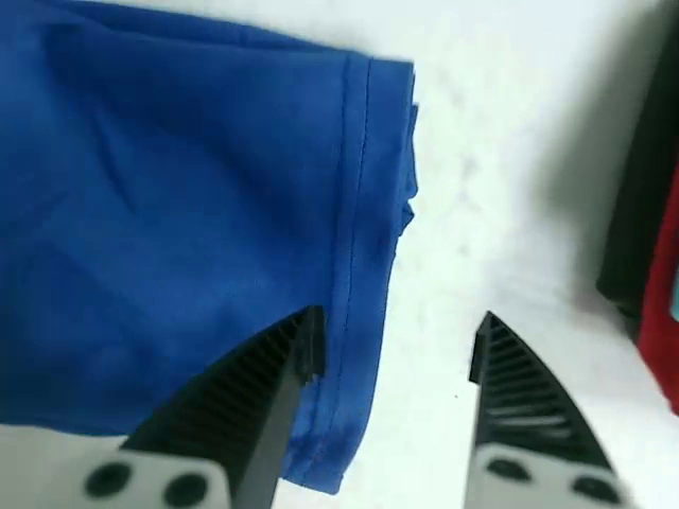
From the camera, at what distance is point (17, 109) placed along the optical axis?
0.566 feet

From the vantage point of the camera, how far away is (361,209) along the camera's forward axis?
168mm

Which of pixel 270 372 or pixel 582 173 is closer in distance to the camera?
pixel 270 372

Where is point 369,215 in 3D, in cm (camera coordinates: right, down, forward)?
(0.7, -1.4, 16.8)

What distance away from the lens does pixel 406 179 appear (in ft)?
0.572

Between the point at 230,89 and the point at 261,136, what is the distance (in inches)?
0.72

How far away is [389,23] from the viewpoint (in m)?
0.178

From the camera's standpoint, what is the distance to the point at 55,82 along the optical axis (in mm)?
173

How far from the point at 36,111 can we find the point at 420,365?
0.561 feet

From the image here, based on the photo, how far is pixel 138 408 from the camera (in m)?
0.179

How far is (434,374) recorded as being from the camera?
0.617 feet

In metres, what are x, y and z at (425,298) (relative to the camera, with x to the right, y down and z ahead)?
(0.030, 0.017, 0.186)

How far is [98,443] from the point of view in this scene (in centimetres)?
18.7

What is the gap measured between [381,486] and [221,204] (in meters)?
0.127

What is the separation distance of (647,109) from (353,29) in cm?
11.1

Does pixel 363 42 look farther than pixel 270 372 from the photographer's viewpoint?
Yes

